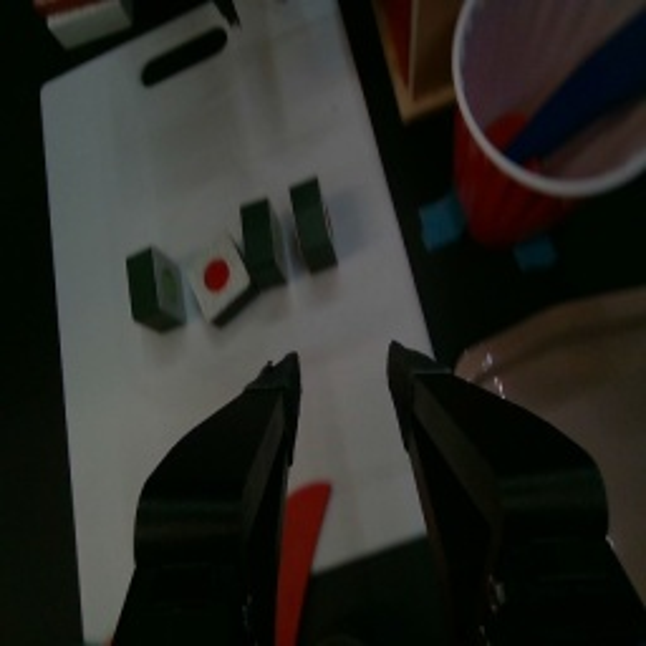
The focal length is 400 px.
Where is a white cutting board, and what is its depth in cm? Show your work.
Location: (172, 165)
Edge pixels: (61, 329), (413, 300)
Apparent span = sqrt((413 - 61)**2 + (329 - 300)**2) = 353 px
Real span ~ 28.7 cm
Distance = focal length * real span / apparent span = 400 * 28.7 / 353 = 32.5 cm
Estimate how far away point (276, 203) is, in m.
0.316
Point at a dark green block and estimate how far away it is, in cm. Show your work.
Location: (152, 278)
Edge pixels: (129, 292), (179, 287)
Apparent span = sqrt((179 - 129)**2 + (292 - 287)**2) = 50 px
Real span ~ 3.5 cm
Distance = focal length * real span / apparent span = 400 * 3.5 / 50 = 28.0 cm
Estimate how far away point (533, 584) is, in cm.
6.6
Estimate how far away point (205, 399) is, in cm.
29.6
